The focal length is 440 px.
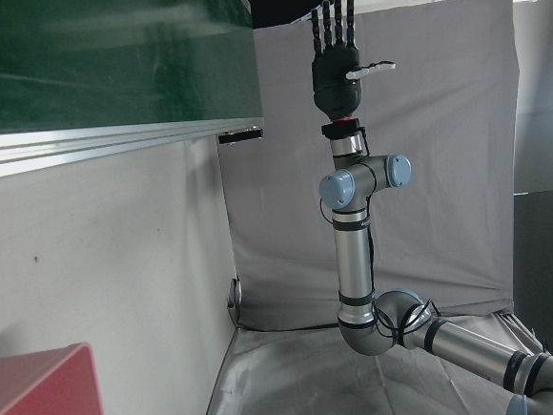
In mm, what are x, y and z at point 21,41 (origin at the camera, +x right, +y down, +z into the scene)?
(-122, -80, 213)

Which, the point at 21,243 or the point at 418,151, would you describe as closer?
the point at 21,243

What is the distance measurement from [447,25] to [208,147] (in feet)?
2.588

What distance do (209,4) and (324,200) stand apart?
45.0cm

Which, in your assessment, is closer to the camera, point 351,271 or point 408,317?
point 351,271

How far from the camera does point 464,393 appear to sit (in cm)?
107.8

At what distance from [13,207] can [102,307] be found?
0.217 meters

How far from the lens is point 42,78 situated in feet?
0.741

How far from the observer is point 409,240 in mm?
1437

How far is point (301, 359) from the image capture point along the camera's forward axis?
129.1 cm

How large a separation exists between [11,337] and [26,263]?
0.080 metres

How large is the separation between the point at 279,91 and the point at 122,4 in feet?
3.473

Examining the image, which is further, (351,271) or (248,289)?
(248,289)

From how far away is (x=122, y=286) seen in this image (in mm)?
709

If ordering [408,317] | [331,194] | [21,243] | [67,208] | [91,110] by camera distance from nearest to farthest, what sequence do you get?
[91,110] → [21,243] → [67,208] → [331,194] → [408,317]

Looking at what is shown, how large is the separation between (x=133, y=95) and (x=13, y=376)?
0.252m

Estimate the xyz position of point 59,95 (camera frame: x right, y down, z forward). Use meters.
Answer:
(-0.117, -0.060, 0.240)

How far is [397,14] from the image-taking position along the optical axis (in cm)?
129.0

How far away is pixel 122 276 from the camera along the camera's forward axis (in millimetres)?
712

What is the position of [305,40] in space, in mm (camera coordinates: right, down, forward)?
(88, -502, 1328)

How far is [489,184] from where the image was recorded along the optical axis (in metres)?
1.372

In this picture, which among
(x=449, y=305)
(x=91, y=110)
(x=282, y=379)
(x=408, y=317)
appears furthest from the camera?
(x=449, y=305)

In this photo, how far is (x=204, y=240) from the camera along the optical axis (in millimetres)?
1185
